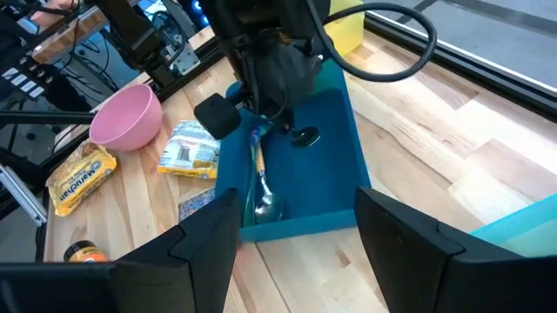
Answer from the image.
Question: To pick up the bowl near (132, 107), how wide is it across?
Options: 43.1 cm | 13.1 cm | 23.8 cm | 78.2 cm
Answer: 13.1 cm

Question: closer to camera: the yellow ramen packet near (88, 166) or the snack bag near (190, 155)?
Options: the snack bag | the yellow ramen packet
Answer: the snack bag

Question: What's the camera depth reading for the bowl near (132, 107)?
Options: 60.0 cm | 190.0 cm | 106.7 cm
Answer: 60.0 cm

